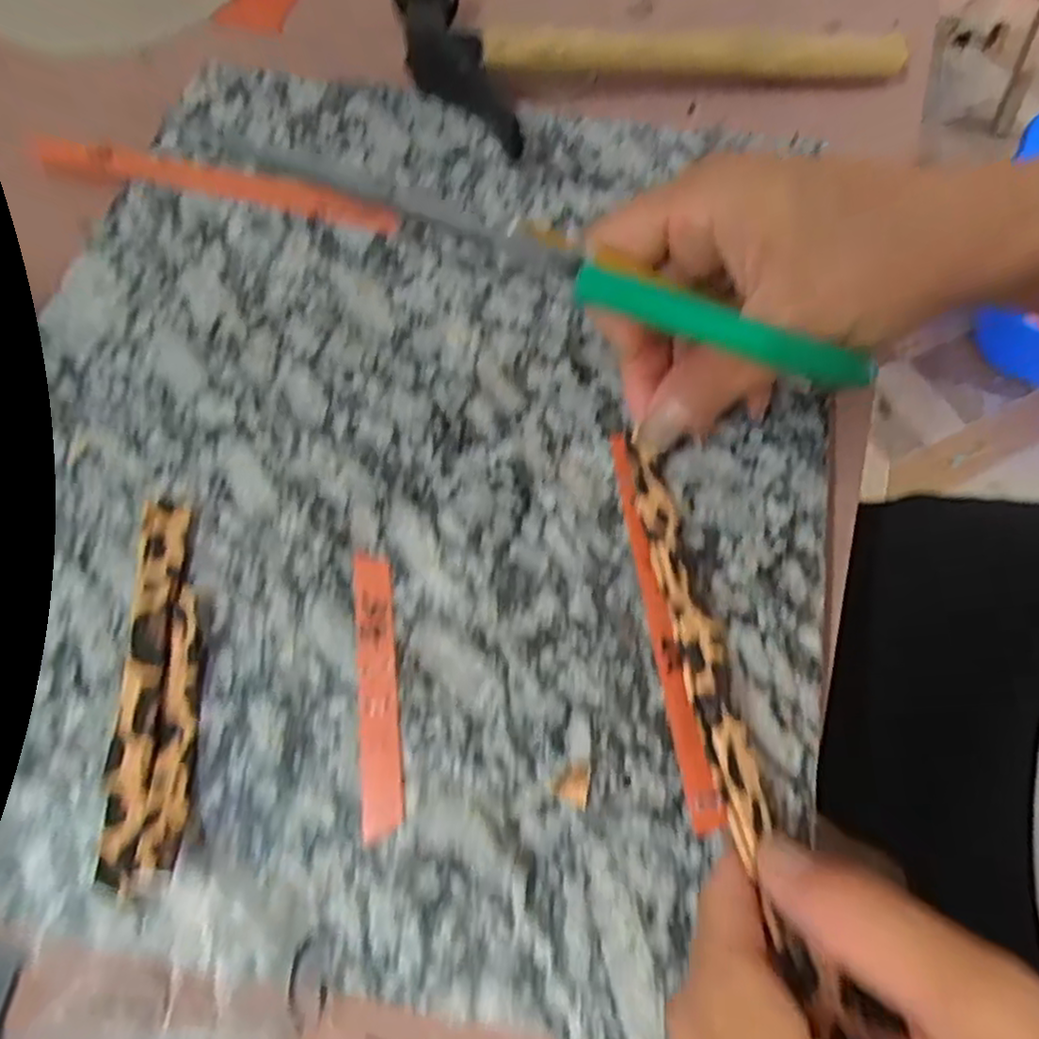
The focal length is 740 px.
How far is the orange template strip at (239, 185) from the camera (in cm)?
31.9
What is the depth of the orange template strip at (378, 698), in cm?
22.4
